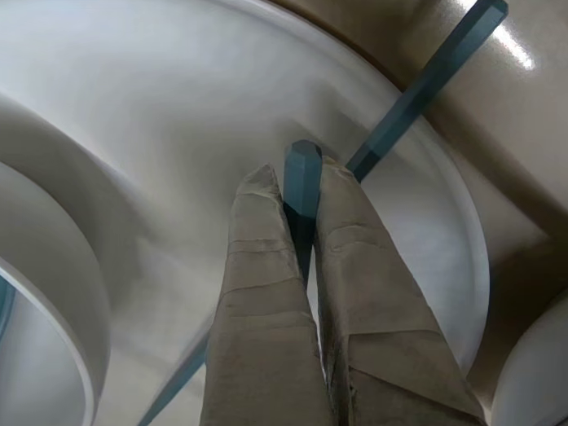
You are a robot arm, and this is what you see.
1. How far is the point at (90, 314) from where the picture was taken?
141 millimeters
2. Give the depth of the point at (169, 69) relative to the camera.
147 millimeters
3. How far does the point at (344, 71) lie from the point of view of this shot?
139 millimeters
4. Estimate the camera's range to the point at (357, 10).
142 millimeters
